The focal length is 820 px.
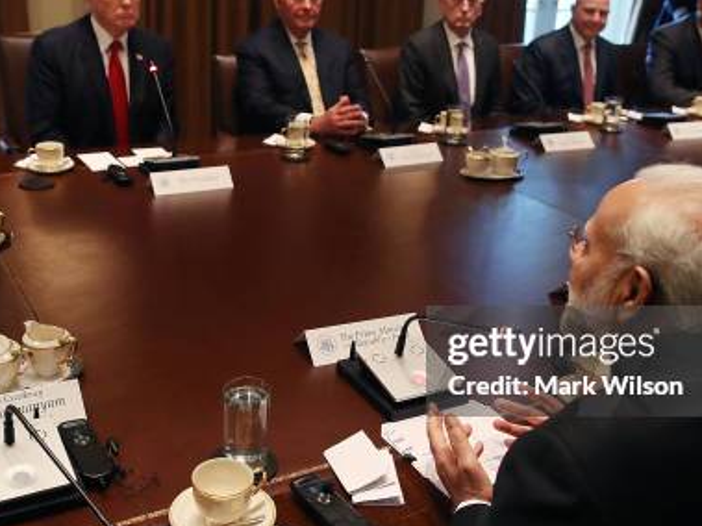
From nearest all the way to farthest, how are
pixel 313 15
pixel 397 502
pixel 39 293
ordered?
pixel 397 502 → pixel 39 293 → pixel 313 15

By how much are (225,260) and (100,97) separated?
1.48 metres

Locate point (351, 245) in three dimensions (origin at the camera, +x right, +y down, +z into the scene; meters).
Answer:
(0.00, -0.04, 1.83)

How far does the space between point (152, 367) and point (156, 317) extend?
18 cm

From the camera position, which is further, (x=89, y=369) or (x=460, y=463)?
(x=89, y=369)

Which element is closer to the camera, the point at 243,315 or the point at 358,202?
the point at 243,315

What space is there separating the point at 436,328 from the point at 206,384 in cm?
42

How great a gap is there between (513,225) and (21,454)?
134 cm

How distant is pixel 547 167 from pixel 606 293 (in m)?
1.64

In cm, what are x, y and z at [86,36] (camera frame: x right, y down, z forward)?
(-95, -81, 289)

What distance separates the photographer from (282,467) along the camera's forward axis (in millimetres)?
1085

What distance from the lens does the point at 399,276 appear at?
1675mm

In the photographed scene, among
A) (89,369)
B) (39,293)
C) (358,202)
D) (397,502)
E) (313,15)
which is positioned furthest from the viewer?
(313,15)

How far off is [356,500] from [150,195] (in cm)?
127

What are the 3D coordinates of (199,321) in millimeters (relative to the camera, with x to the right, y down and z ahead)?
(-270, 103, 1453)

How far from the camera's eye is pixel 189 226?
1892 millimetres

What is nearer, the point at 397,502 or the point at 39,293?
the point at 397,502

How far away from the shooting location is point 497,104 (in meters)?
3.84

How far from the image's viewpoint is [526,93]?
3825mm

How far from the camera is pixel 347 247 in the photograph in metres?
1.82

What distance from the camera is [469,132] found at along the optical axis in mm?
2938

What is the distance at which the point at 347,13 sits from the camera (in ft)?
16.5

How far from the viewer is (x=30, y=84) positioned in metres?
2.85
